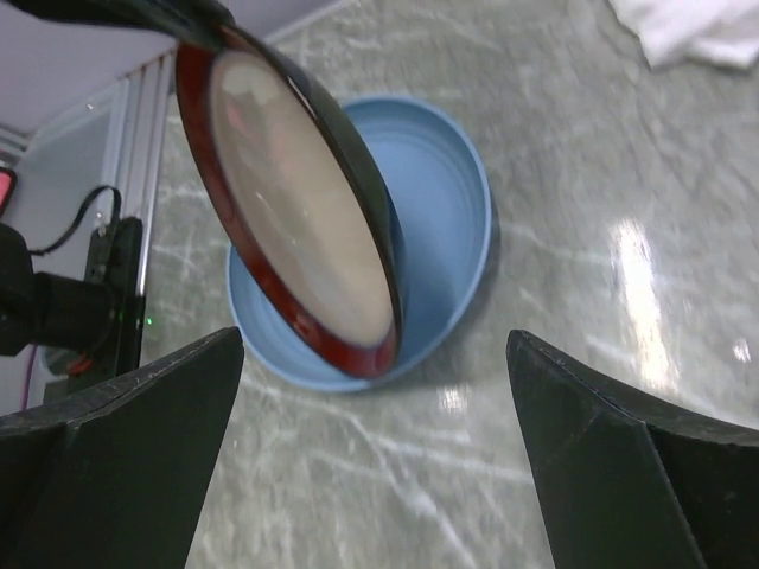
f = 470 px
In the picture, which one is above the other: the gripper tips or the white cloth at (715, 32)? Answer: the white cloth at (715, 32)
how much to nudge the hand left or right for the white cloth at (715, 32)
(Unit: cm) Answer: 17.5 centimeters to the right
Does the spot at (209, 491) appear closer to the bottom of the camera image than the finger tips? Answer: yes
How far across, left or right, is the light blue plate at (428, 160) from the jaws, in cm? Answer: 3.1 centimeters to the right
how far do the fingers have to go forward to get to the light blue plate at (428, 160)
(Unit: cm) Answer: 18.3 centimeters
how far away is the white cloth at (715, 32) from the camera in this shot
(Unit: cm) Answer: 24.1 centimeters
